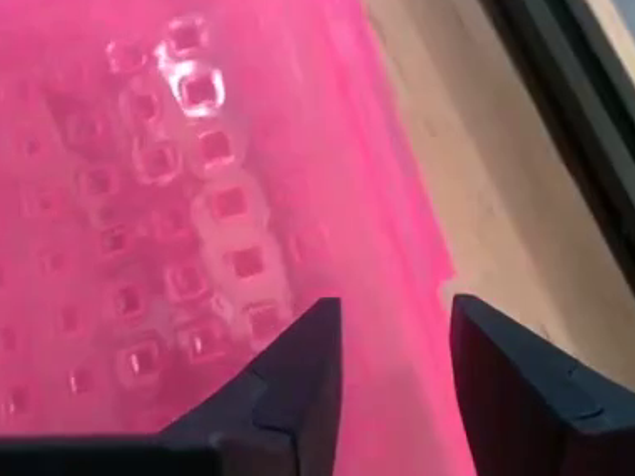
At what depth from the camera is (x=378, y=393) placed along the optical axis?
0.480ft

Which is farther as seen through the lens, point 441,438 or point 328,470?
point 441,438

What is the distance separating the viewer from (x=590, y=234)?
0.159 m

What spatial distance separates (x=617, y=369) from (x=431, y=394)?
0.180 feet

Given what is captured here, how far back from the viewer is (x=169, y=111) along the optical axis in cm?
15.6

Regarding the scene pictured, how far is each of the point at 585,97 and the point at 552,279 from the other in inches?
2.09

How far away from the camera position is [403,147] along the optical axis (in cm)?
15.8

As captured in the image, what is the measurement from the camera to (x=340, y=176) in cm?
15.6

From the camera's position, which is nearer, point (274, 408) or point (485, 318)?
point (274, 408)

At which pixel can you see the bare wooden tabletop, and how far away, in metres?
(500, 141), 0.164 metres

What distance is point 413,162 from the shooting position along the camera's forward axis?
0.158m

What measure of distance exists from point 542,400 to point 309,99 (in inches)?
4.60

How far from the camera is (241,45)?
6.34 inches

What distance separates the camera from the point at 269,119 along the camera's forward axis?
0.515 ft

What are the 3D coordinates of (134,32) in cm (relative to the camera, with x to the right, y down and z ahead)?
(-5.4, -6.1, 16.0)

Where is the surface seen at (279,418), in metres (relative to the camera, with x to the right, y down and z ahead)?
(-0.004, 0.020, 0.061)

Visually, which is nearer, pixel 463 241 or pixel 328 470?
pixel 328 470

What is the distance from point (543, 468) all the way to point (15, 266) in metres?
0.137
